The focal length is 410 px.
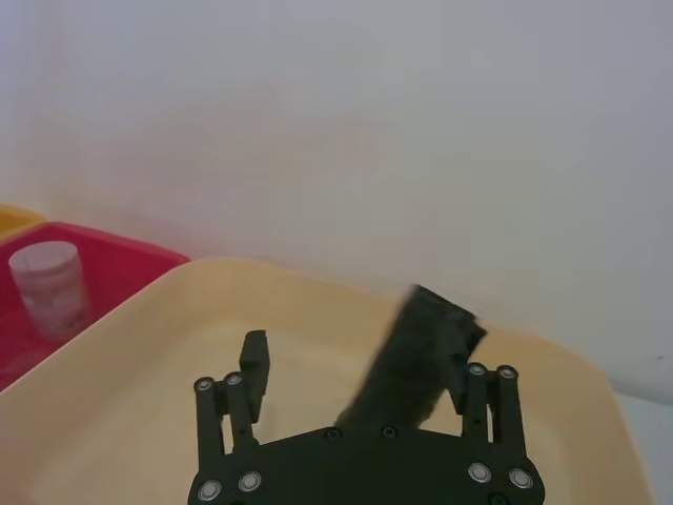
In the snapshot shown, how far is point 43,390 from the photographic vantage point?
0.254 metres

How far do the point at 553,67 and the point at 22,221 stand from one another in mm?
512

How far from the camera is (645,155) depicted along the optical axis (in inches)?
11.34

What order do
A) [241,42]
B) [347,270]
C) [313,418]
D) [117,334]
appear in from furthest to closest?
[347,270]
[241,42]
[313,418]
[117,334]

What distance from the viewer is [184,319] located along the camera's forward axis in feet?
1.240

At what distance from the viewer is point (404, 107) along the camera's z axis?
0.342 m

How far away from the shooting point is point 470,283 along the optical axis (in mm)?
399

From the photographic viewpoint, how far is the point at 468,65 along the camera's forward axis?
307mm

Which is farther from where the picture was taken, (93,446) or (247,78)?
(247,78)

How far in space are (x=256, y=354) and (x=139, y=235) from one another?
40.3 centimetres

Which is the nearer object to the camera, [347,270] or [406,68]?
[406,68]

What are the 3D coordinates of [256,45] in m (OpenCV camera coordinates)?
(-0.073, -0.182, 0.362)

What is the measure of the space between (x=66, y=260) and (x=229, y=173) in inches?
6.71

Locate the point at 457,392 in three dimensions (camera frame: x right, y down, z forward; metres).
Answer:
(0.044, 0.051, 0.151)

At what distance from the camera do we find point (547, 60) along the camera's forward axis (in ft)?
0.931

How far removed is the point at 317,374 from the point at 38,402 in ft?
0.669

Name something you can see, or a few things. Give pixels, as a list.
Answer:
- garbage bag [421, 337]

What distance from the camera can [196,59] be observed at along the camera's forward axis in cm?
38.7
